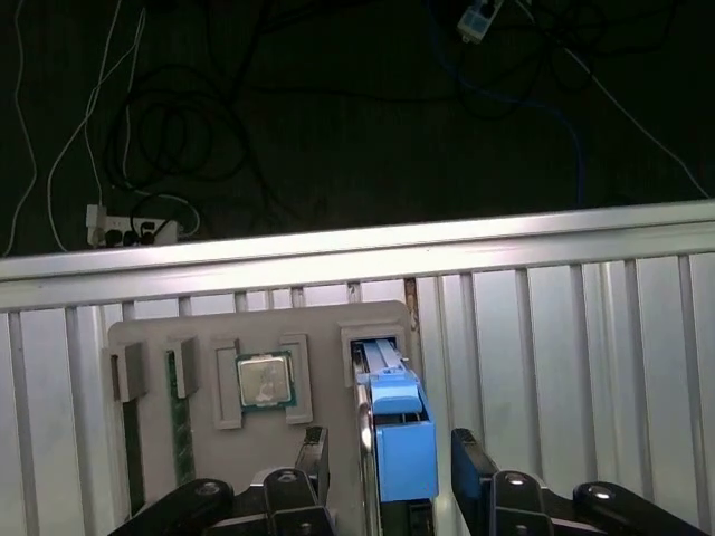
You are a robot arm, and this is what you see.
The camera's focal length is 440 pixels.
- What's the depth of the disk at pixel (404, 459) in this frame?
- 0.153 m
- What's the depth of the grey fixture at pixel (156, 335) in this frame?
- 0.301 m
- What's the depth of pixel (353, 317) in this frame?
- 0.304 m
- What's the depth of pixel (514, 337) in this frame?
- 0.315 m
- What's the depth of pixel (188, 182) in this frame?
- 1.143 m
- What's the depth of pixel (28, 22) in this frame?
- 1.147 m
